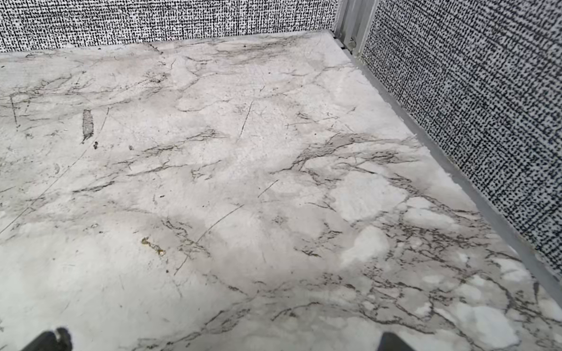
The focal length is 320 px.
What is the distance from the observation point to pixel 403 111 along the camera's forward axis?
40.7cm

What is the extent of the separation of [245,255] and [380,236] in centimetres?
9.3

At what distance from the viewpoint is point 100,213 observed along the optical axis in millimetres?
203

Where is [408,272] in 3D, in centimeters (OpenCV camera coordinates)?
(7.5, 5.6, 21.5)

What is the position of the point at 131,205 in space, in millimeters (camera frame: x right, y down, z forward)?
(-108, 20, 211)

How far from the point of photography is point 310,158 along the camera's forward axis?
269 mm

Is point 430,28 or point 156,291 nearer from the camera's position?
point 156,291

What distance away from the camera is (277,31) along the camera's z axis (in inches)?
18.10

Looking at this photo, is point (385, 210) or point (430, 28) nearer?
point (385, 210)

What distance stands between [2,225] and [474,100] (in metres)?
0.405

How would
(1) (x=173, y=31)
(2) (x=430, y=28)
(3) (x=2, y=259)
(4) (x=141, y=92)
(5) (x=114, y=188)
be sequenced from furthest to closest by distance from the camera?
1. (1) (x=173, y=31)
2. (2) (x=430, y=28)
3. (4) (x=141, y=92)
4. (5) (x=114, y=188)
5. (3) (x=2, y=259)

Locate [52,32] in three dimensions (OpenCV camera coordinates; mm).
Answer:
(-293, -173, 357)

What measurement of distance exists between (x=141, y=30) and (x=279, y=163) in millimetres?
285

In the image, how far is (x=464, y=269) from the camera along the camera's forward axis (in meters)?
0.223

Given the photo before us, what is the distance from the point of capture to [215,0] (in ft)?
1.332

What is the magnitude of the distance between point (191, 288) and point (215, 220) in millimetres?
48

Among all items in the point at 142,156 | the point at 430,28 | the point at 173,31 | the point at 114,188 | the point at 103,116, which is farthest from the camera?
the point at 173,31

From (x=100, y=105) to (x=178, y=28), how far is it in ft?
0.603

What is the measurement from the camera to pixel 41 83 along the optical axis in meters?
0.288

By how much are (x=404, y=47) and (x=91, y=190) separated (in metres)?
0.377

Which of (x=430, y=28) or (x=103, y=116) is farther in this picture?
(x=430, y=28)

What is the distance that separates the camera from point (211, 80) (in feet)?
1.075

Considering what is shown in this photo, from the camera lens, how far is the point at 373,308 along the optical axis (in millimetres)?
195
